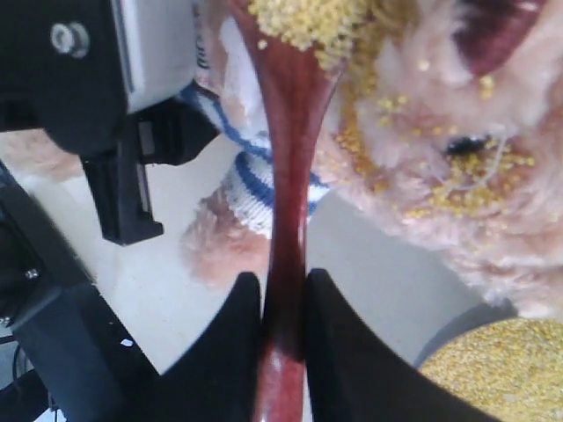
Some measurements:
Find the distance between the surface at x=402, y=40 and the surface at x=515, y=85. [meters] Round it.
0.02

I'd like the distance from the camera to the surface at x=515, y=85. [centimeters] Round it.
8

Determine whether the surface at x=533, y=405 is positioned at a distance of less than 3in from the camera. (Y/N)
N

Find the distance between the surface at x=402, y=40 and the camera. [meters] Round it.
0.08

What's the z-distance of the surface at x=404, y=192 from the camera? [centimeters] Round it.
12

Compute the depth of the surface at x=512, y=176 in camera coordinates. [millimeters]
101

